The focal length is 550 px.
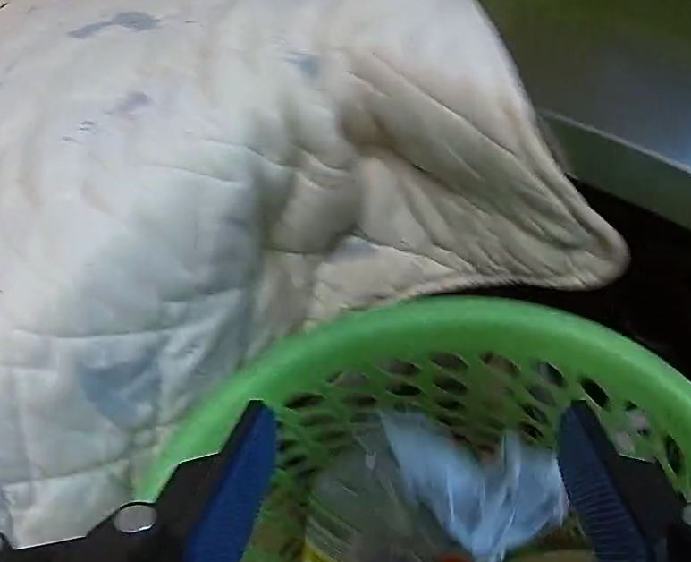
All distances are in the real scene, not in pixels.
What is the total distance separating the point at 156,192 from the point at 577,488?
0.640 feet

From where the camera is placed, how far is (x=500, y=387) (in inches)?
10.12

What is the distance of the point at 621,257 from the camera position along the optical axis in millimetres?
268

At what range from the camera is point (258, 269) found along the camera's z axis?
0.307 m

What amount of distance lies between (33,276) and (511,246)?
251 mm

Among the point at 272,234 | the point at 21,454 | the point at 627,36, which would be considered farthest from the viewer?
the point at 272,234

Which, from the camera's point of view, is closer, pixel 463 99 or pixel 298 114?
pixel 463 99

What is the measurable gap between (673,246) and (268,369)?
0.681ft

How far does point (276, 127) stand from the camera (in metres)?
0.250

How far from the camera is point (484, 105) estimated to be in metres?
0.226

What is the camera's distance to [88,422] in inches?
8.95

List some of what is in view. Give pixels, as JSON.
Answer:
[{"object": "green mesh basket", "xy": [460, 321]}]

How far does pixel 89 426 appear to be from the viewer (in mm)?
229

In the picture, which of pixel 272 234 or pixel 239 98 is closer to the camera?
pixel 239 98

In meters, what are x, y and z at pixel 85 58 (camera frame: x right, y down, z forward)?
(-0.170, -0.139, 0.304)

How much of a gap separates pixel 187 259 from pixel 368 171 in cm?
12.6

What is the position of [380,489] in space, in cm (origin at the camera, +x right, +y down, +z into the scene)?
(1.7, 11.0, 27.8)

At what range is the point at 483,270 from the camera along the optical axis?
1.154 feet
